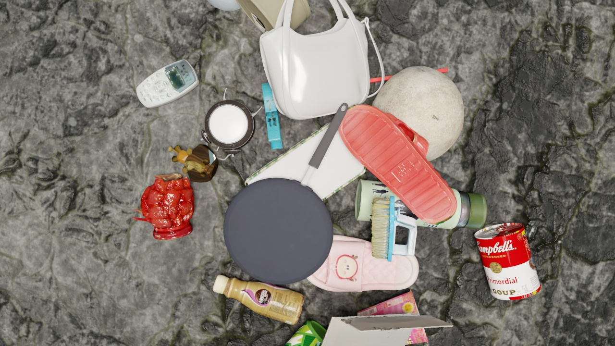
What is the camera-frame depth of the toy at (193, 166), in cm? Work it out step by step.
Opposite edges: (172, 161), (218, 161)
True size across the line of sight ≈ 8.5 cm
Size in pixels = 218 - 172 = 46 px
Focal length ≈ 440 px
Distance from the camera = focal length · true size / size in pixels = 440 · 8.5 / 46 = 81.3 cm
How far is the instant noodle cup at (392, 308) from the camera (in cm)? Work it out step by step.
Opposite edges: (357, 314), (412, 292)
True size across the line of sight ≈ 10.9 cm
Size in pixels = √((412 - 357)² + (314 - 292)²) = 59 px
Distance from the camera = focal length · true size / size in pixels = 440 · 10.9 / 59 = 81.3 cm
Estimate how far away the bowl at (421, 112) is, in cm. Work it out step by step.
Opposite edges: (391, 76), (456, 140)
True size across the line of sight ≈ 16.1 cm
Size in pixels = √((456 - 391)² + (140 - 76)²) = 91 px
Distance from the camera = focal length · true size / size in pixels = 440 · 16.1 / 91 = 77.8 cm
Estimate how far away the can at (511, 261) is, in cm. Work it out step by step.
Opposite edges: (497, 224), (518, 299)
True size across the line of sight ≈ 14.3 cm
Size in pixels = √((518 - 497)² + (299 - 224)²) = 78 px
Distance from the camera = focal length · true size / size in pixels = 440 · 14.3 / 78 = 80.7 cm
